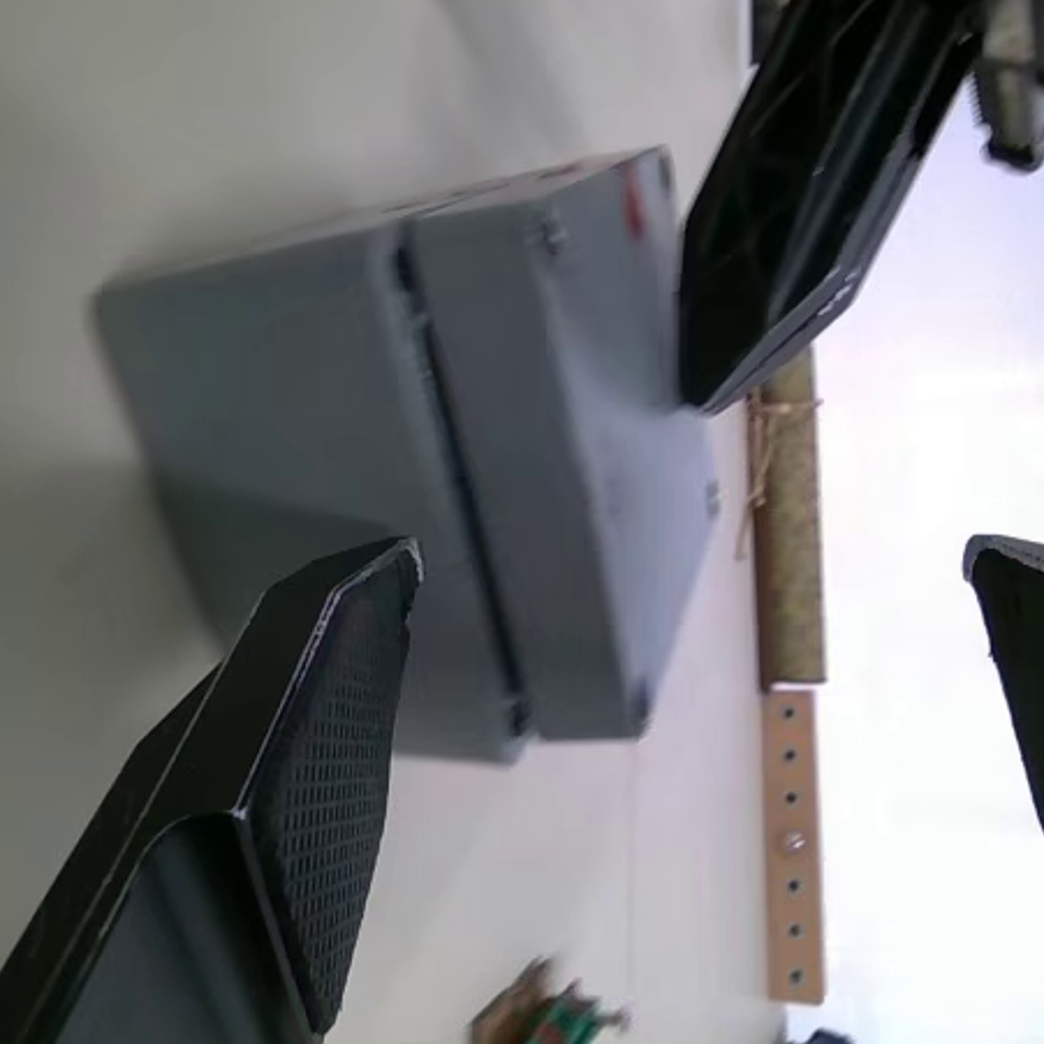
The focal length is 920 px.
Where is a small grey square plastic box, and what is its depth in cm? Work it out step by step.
Position in the image: (440, 369)
Opposite edges: (377, 212), (498, 759)
Size in pixels = √((498 − 377)² + (759 − 212)²) = 560 px
Actual size ≈ 6.8 cm
Depth = focal length × actual size / size in pixels = 920 × 6.8 / 560 = 11.2 cm
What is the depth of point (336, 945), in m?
0.071
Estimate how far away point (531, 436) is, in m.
0.104
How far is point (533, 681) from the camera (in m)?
0.116
